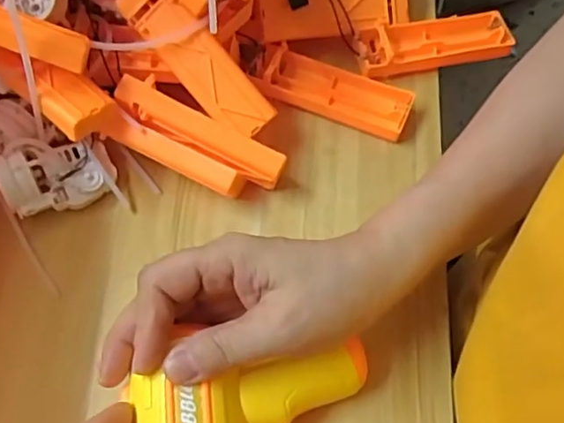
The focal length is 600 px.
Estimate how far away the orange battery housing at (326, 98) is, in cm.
40.1
